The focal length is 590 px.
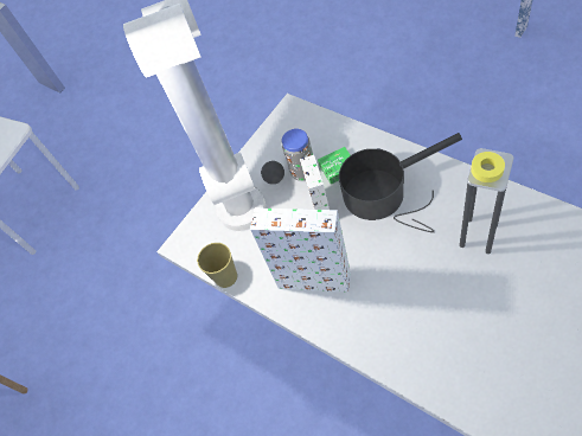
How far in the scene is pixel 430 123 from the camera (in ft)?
9.134

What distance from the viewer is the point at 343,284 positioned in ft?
4.684

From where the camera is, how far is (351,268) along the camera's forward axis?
1.497 meters

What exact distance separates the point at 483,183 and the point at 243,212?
65.1 cm

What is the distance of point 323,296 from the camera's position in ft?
4.823

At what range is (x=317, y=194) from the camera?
4.789 ft

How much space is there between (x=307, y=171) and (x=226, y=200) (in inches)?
9.31

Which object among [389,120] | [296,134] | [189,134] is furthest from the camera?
[389,120]

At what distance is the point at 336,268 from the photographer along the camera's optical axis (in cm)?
135.4

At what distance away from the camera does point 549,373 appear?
1.275m

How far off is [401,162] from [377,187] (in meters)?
0.113

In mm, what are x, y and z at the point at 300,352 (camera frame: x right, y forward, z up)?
(38, 2311, -530)

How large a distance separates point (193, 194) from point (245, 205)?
128.7 centimetres

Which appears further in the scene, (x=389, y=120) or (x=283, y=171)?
(x=389, y=120)

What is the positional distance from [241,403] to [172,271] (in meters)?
0.682

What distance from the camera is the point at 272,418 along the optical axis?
7.208 ft

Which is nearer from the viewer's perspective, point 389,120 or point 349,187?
point 349,187

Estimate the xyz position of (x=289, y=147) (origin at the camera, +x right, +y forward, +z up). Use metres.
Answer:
(-0.003, 1.548, 0.186)

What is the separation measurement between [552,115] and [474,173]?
1718mm

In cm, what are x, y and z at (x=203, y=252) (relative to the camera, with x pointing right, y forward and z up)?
(-22.0, 148.1, -8.8)

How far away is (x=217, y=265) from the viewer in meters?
1.545

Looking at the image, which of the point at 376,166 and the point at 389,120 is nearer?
the point at 376,166

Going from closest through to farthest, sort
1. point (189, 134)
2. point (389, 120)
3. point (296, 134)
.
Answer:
point (189, 134), point (296, 134), point (389, 120)
